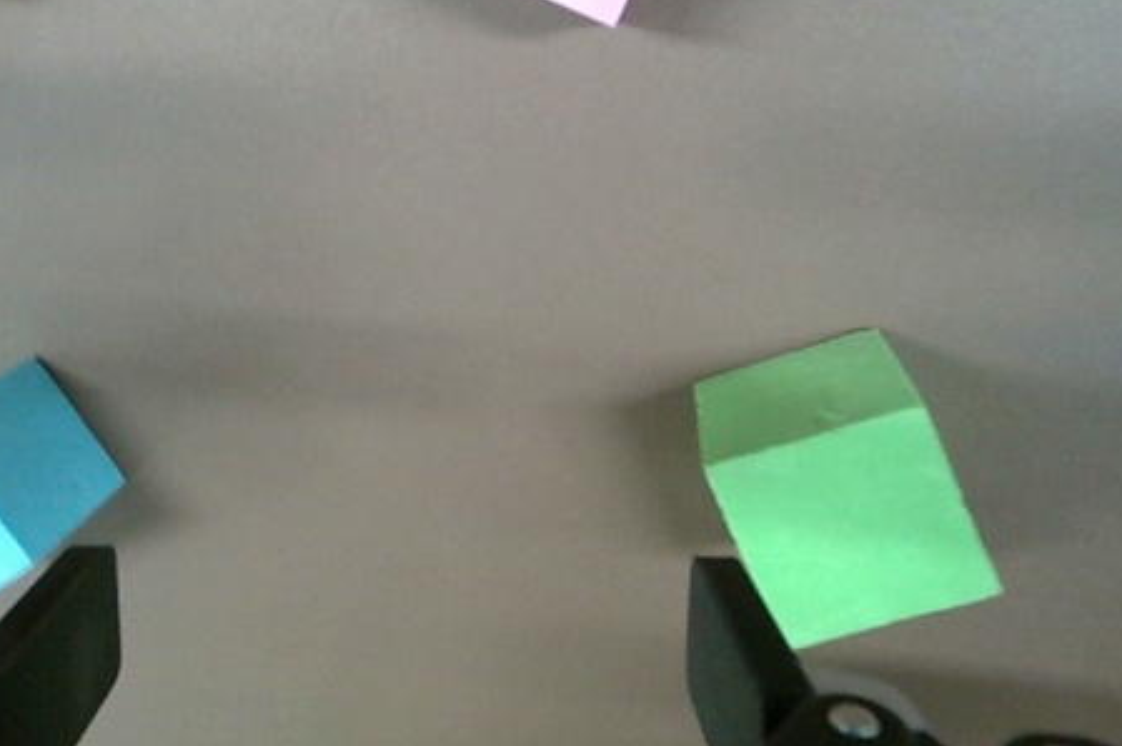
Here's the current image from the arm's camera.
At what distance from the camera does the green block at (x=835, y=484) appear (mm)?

I'd estimate 256 mm.

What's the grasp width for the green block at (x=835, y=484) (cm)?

Best guess: 5.8 cm.

